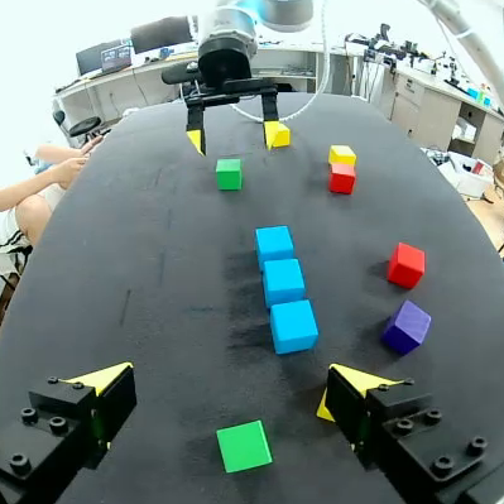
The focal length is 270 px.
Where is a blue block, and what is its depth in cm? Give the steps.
Location: (294, 327)
Endpoints: (271, 330), (315, 323)
Apparent size = √((315 - 271)² + (330 - 323)²) = 45 px
Actual size ≈ 3.3 cm
Depth = focal length · actual size / apparent size = 270 · 3.3 / 45 = 19.8 cm
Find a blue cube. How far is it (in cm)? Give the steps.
Location: (283, 281)
Endpoints: (263, 284), (303, 279)
Apparent size = √((303 - 263)² + (284 - 279)²) = 40 px
Actual size ≈ 3.4 cm
Depth = focal length · actual size / apparent size = 270 · 3.4 / 40 = 22.9 cm
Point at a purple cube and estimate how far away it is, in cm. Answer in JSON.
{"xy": [407, 329], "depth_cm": 17.3}
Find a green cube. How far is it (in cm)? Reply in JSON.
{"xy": [244, 442], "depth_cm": 14.3}
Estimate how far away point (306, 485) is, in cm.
13.9
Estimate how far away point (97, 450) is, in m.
0.062
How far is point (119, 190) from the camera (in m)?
0.370
